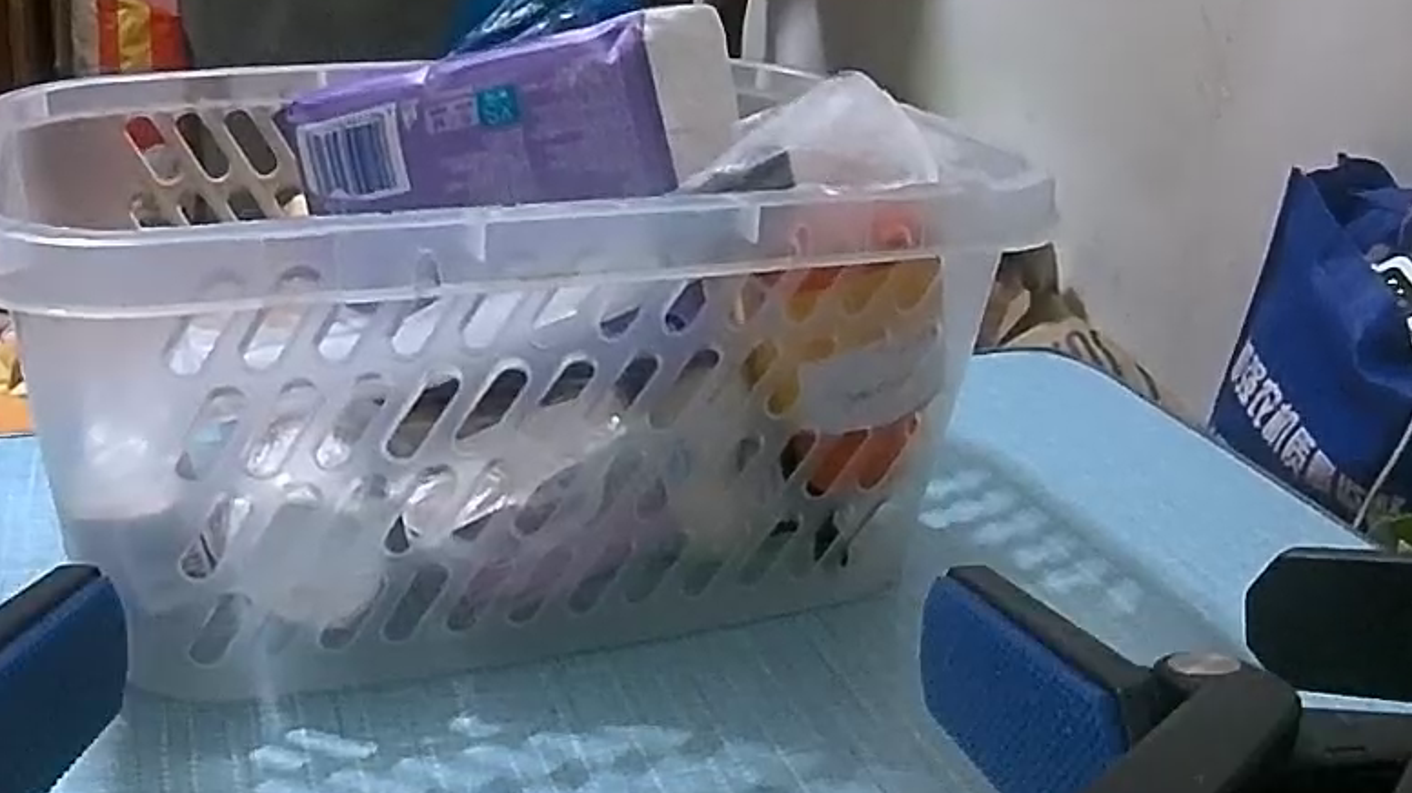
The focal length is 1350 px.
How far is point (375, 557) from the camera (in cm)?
31.4
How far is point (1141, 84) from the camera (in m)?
1.070
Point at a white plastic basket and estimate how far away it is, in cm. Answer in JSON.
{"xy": [342, 448], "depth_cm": 29.9}
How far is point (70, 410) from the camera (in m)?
0.283
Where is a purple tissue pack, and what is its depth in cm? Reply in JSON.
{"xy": [626, 104], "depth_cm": 34.2}
